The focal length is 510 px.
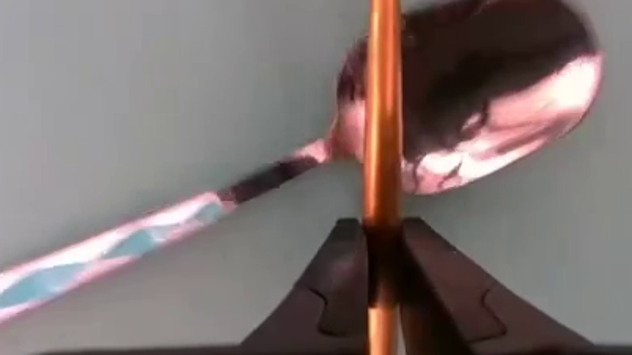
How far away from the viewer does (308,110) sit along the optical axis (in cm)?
11.0

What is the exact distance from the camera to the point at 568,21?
0.10 metres

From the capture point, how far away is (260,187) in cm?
11.3

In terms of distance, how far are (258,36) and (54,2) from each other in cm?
4.3

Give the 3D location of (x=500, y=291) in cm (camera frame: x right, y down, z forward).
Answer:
(2.7, 1.7, 7.4)

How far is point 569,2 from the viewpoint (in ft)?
0.34

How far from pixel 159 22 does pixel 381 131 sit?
0.05 metres

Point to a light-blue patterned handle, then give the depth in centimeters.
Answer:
[33,278], 11.8 centimeters

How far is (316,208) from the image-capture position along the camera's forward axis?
4.47 inches

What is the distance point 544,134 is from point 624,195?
29 mm

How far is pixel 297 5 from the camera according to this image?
10.5 centimetres

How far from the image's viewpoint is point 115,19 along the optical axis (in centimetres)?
10.7

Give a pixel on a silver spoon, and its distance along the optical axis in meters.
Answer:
(488, 85), 0.100 meters

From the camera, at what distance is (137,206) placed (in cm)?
11.5

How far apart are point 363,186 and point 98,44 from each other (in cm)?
6.3

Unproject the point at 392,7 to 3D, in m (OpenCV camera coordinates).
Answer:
(0.015, -0.033, 0.098)
